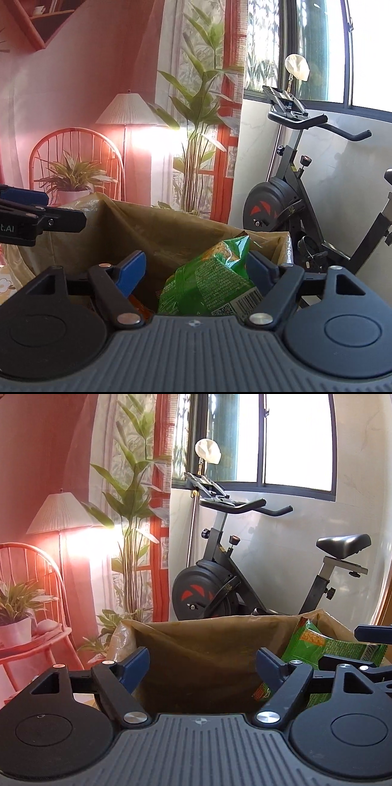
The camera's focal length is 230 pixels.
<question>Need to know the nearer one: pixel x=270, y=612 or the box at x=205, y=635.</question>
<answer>The box at x=205, y=635.</answer>
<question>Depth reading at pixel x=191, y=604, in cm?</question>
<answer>Around 133.3 centimeters.</answer>
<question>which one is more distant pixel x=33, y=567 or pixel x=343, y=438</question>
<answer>Pixel x=343, y=438.</answer>
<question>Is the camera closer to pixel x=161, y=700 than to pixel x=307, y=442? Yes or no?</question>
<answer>Yes.</answer>
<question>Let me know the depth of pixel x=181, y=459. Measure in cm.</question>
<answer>Around 147.9 centimeters.</answer>
